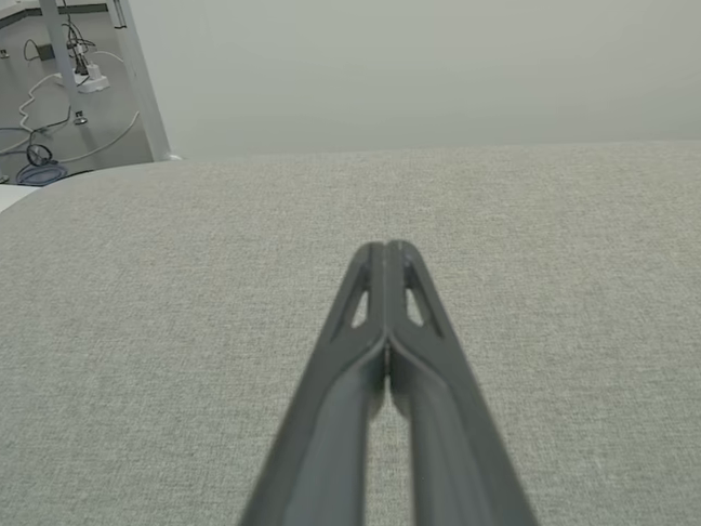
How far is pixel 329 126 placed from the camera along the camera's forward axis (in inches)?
28.01

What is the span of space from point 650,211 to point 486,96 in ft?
1.221

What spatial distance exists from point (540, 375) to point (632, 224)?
14.8cm

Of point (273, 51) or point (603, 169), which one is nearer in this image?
point (603, 169)

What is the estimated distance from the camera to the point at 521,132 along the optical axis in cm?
69.7

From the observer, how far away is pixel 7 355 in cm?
29.8

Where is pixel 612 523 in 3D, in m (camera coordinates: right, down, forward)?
(0.099, 0.098, 0.202)

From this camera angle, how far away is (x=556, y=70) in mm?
641

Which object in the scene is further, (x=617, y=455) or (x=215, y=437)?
(x=215, y=437)

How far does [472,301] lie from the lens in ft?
0.955

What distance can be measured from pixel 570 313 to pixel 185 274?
0.748ft

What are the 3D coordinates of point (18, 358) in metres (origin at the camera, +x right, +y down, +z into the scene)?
(-0.182, 0.052, 0.295)

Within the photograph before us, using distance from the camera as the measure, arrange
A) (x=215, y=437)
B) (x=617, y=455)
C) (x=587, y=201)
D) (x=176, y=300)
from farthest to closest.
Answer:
(x=587, y=201)
(x=176, y=300)
(x=215, y=437)
(x=617, y=455)

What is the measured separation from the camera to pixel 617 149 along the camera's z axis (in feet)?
1.448

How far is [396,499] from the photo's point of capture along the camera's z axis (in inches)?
8.56

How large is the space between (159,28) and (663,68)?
2.086 ft

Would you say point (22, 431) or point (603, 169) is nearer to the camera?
point (22, 431)

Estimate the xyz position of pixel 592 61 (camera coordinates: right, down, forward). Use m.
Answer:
(0.301, -0.252, 0.629)

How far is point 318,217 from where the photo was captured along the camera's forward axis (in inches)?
14.66

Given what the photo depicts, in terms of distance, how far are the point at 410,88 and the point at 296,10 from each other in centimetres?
17.1

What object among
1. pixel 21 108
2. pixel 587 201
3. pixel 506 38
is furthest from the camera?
pixel 21 108

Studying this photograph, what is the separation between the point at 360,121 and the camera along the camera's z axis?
70.6cm

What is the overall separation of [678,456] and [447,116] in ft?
1.799
